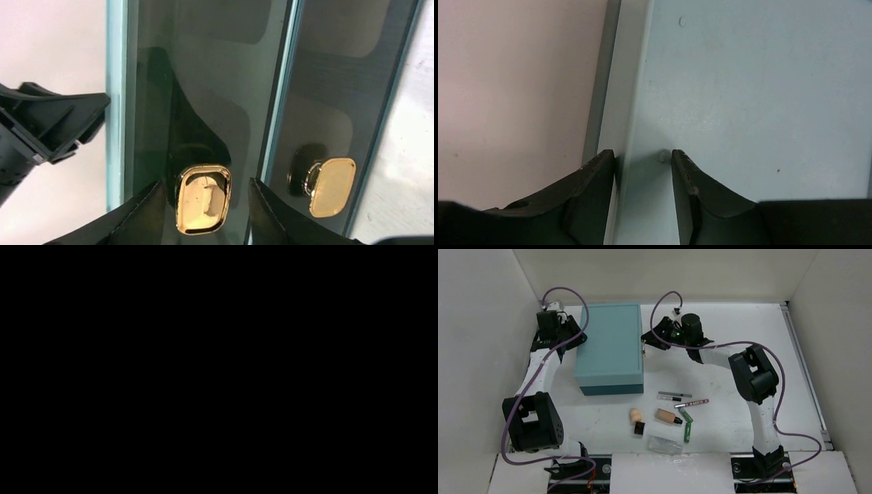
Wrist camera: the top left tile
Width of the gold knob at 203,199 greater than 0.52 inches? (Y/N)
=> Y
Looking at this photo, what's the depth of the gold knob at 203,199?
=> 5.8 inches
